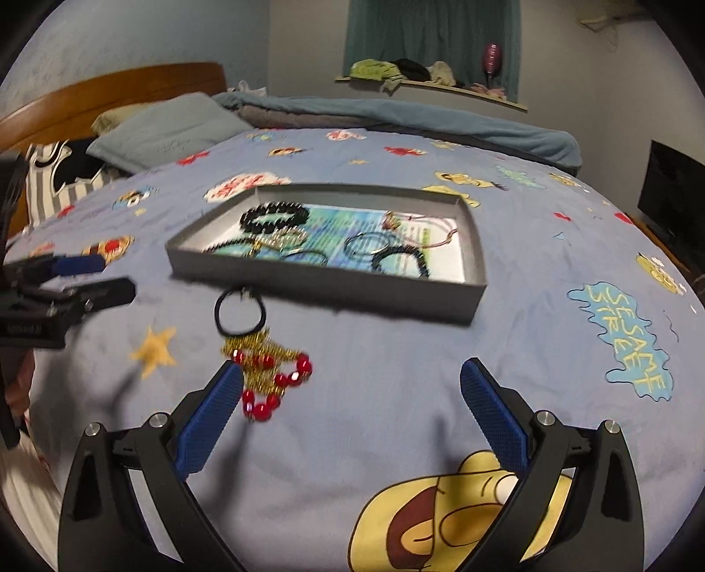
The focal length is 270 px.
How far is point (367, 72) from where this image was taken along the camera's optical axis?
5.461 feet

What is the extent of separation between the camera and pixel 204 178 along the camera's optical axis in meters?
0.51

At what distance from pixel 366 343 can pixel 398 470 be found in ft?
0.27

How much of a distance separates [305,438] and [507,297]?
19.3 centimetres

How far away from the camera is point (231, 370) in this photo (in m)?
0.10

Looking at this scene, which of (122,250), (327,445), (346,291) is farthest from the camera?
(122,250)

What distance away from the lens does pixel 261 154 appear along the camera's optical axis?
681mm

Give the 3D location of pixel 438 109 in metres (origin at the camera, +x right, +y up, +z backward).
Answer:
(0.393, 0.785, -0.954)

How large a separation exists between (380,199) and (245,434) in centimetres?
30.1

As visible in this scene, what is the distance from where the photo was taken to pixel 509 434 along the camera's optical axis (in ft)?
0.21

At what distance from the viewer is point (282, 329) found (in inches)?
7.20

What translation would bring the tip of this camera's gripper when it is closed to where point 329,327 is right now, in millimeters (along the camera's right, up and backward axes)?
(-15, 10, -55)

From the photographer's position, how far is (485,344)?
0.17m

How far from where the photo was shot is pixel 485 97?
5.167 feet

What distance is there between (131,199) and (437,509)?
713 millimetres

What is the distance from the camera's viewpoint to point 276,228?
1.011ft

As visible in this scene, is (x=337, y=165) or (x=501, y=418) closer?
(x=501, y=418)

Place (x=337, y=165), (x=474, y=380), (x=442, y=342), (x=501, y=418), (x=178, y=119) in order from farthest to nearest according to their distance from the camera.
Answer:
(x=178, y=119) > (x=337, y=165) > (x=442, y=342) > (x=474, y=380) > (x=501, y=418)

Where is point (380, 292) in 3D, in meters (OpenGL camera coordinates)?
(0.022, -0.003, -0.185)

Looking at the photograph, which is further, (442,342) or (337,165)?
(337,165)

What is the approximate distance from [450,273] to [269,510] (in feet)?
0.73

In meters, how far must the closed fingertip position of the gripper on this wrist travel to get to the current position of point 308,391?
0.04

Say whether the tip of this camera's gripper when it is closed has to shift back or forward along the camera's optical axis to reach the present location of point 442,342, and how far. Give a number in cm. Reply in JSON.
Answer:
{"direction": "forward", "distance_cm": 4.0}

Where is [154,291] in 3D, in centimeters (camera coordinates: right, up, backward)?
(-19.3, -0.3, -21.9)

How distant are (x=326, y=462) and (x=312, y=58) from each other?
8.563ft

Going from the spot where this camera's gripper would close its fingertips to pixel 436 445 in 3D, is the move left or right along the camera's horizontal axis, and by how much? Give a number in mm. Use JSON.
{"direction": "right", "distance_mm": 44}

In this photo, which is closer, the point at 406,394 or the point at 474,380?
the point at 474,380
